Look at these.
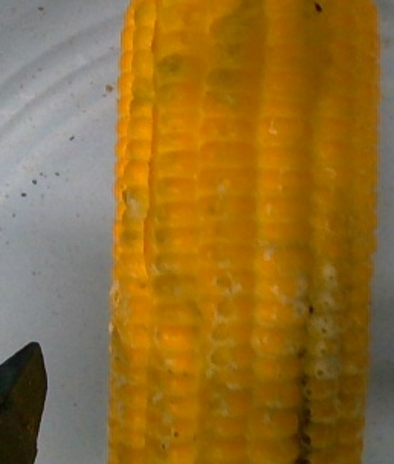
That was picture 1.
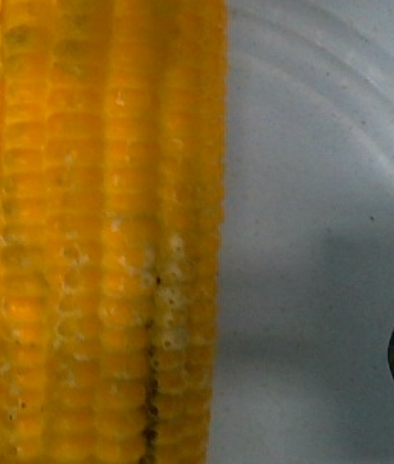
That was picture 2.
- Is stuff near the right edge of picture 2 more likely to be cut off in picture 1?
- Yes.
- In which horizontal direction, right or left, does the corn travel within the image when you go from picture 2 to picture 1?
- Right.
